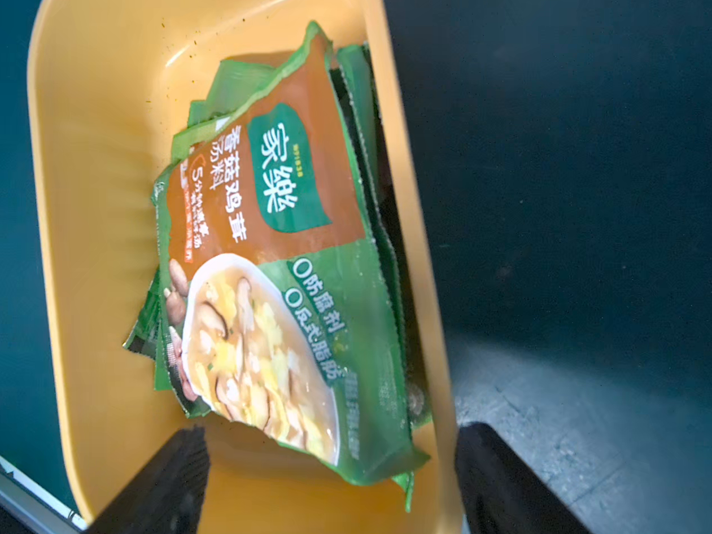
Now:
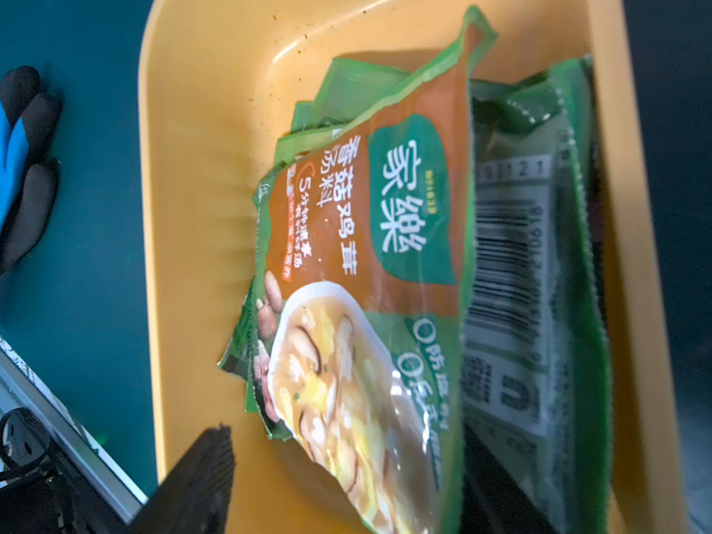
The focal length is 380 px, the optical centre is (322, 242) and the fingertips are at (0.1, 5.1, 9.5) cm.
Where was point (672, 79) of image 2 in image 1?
[468, 69]
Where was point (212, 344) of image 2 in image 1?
[116, 327]
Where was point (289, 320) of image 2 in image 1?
[196, 300]
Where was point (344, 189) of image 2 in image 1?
[233, 170]
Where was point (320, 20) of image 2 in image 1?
[206, 27]
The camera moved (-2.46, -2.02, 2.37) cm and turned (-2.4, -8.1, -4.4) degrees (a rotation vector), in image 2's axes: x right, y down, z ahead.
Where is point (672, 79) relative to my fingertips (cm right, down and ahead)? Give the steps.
Match in image 1: (468, 69)
Lens distortion: small
With the camera's turn undone = (468, 69) rotated by (2.4, 8.1, 4.4) degrees = (553, 51)
Parallax in x = 553 − 672 = -119 px
Pixels from centre = 553 − 322 = 231 px
Depth = (focal length × move right − pixels from centre × move ahead) / parallax = (380 × (-2.46) − 231 × 2.37) / (-119) = (-934.8 − 547.47) / (-119) = -1482.27 / (-119) = 12.5 cm
Right of the camera ≈ 11.5 cm
Down from the camera ≈ -4.9 cm
From the fingertips = (right, down, depth) − fingertips = (11.5, -4.9, 12.5) − (0.1, 5.1, 9.5) = (11.4, -10.0, 3.0) cm
Between the fingers? no
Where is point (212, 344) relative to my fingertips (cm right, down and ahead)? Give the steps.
Match in image 1: (116, 327)
Lens distortion: small
With the camera's turn undone = (116, 327) rotated by (2.4, 8.1, 4.4) degrees = (177, 293)
Parallax in y = 293 − 344 = -51 px
Pixels from centre = 293 − 242 = 51 px
Depth = (focal length × move down − pixels from centre × move ahead) / parallax = (380 × (-2.02) − 51 × 2.37) / (-51) = (-767.6 − 120.87) / (-51) = -888.47 / (-51) = 17.4 cm
Right of the camera ≈ -5.1 cm
Down from the camera ≈ 4.4 cm
From the fingertips = (right, down, depth) − fingertips = (-5.1, 4.4, 17.4) − (0.1, 5.1, 9.5) = (-5.2, -0.7, 7.9) cm
Between the fingers? no
